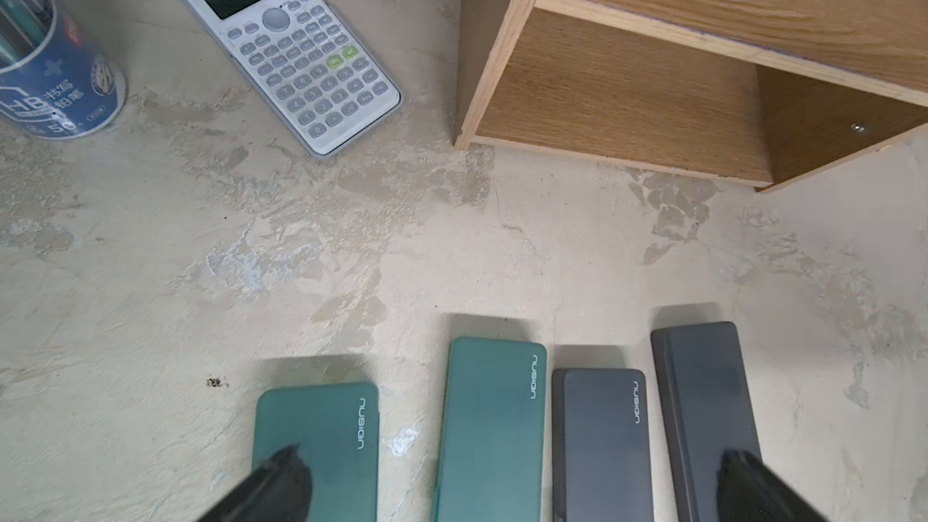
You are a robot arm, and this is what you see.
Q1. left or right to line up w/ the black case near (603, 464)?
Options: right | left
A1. right

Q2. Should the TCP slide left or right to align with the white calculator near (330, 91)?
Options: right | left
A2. left

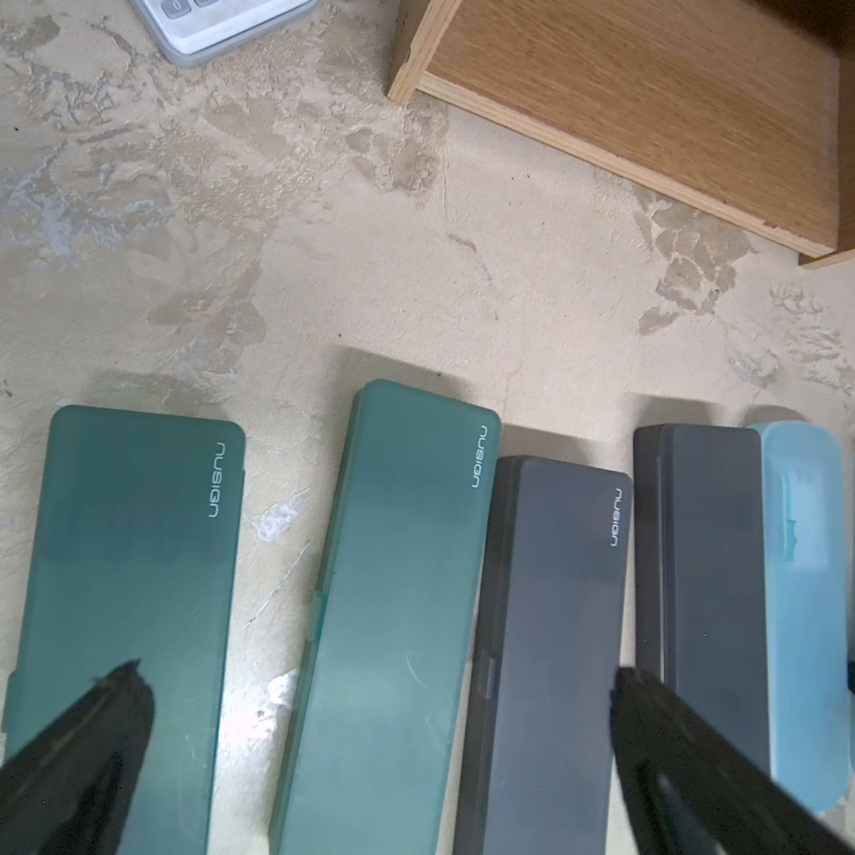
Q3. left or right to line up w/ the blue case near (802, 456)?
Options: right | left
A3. right

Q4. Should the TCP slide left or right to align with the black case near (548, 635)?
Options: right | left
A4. right

